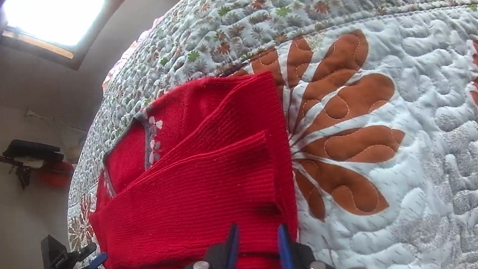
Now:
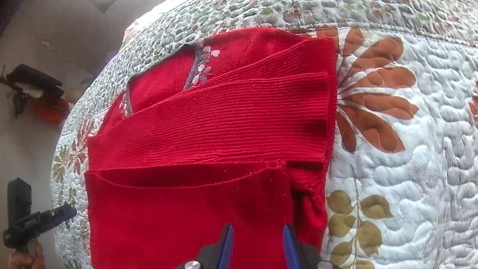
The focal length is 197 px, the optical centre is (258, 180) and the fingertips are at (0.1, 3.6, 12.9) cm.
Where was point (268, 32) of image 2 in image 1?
[198, 86]
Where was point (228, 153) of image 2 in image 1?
[193, 245]
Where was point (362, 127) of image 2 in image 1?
[328, 187]
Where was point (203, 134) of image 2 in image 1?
[169, 223]
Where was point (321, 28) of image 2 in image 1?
[256, 56]
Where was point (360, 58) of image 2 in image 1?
[312, 82]
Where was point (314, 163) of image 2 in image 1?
[271, 252]
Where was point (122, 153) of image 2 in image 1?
[116, 235]
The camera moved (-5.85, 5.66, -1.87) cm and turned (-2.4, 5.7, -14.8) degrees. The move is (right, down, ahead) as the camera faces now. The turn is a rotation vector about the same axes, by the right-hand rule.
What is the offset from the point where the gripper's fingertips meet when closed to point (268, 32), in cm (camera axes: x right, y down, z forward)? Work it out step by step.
Match in image 1: (198, 86)
Lens distortion: too large to triangulate
Depth ≈ 17.5 cm
Right of the camera ≈ 1.2 cm
Down from the camera ≈ -16.6 cm
From the fingertips = (right, down, depth) - fingertips = (1.2, -16.6, 17.5) - (0.1, 3.6, 12.9) = (1.1, -20.2, 4.6) cm
Between the fingers? no
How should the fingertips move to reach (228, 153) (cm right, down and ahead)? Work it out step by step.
Match in image 1: (193, 245)
Lens distortion: too large to triangulate
Depth ≈ 17.4 cm
Right of the camera = (x - centre x) * depth / focal length = (228 - 258) * 17.4 / 197 = -2.6 cm
Down from the camera = (y - centre y) * depth / focal length = (153 - 180) * 17.4 / 197 = -2.4 cm
From the fingertips = (right, down, depth) - fingertips = (-2.6, -2.4, 17.4) - (0.1, 3.6, 12.9) = (-2.7, -6.0, 4.5) cm
Between the fingers? no
